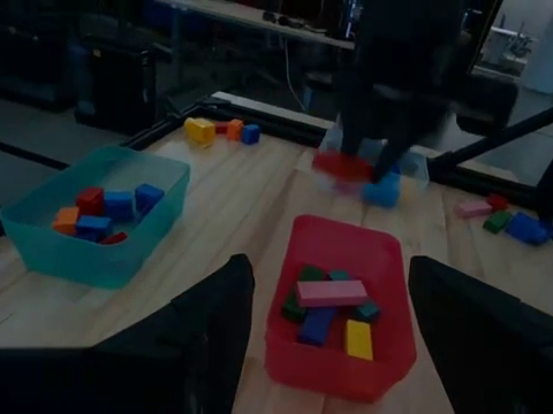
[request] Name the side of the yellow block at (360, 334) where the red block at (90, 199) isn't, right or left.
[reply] right
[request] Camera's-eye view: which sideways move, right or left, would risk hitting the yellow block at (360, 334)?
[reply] right
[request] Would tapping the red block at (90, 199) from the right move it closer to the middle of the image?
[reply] no
